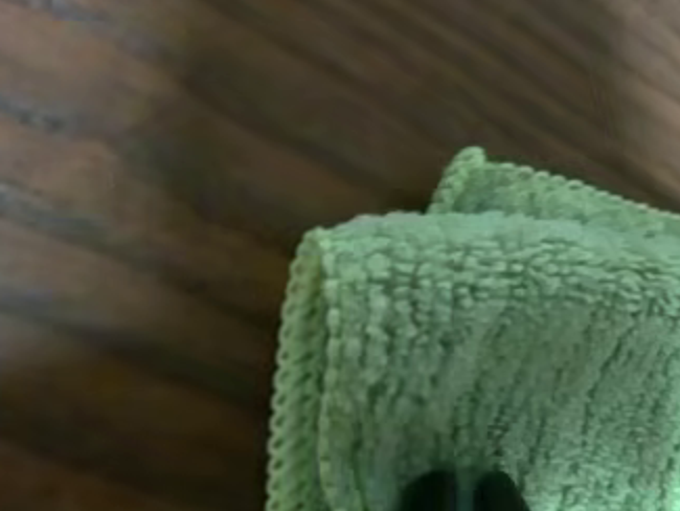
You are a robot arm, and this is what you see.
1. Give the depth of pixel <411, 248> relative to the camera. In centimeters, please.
8.9cm.
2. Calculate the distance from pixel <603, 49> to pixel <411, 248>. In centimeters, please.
5.1cm.
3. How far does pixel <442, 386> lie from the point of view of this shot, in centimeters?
9.1cm.
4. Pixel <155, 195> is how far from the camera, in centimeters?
8.6cm.
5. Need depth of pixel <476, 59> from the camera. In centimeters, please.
9.9cm.
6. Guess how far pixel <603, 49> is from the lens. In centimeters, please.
10.7cm.
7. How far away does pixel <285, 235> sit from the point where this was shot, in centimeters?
9.1cm.
